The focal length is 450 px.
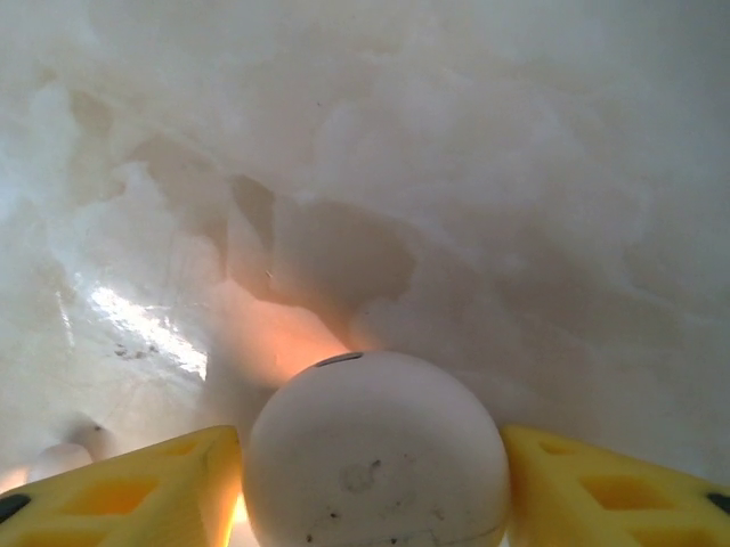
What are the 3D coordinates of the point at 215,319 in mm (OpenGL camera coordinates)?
(-31, -9, -94)

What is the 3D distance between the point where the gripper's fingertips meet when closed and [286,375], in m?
0.02

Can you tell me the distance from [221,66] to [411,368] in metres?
0.07

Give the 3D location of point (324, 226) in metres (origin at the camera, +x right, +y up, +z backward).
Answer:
(-0.008, 0.010, -0.088)

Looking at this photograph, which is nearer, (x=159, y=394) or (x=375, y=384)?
(x=375, y=384)

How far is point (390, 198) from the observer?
8.6 cm

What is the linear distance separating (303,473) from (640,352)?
0.223ft

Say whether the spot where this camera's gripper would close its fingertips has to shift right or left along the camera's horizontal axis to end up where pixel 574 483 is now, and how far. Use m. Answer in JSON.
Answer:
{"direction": "right", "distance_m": 0.031}

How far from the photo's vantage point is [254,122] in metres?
0.09

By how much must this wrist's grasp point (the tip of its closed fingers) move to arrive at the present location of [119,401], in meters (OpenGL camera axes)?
(-0.055, 0.008, -0.006)

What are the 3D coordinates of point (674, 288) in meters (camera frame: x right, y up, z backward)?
(0.059, -0.002, -0.085)

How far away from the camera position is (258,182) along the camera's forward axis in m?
0.09

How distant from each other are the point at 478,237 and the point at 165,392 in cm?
7.4

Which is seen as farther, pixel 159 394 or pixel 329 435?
pixel 159 394

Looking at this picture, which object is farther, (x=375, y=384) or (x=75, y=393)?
(x=75, y=393)

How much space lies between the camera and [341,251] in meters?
0.09

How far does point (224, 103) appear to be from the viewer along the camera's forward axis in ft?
0.28

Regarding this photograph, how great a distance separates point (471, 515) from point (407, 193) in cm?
5.8

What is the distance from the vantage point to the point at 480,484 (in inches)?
2.89

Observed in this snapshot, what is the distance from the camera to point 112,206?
91 mm

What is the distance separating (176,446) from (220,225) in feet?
0.14

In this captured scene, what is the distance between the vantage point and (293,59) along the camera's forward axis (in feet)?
0.27

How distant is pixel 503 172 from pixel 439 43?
26 millimetres

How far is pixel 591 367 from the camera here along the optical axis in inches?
3.50
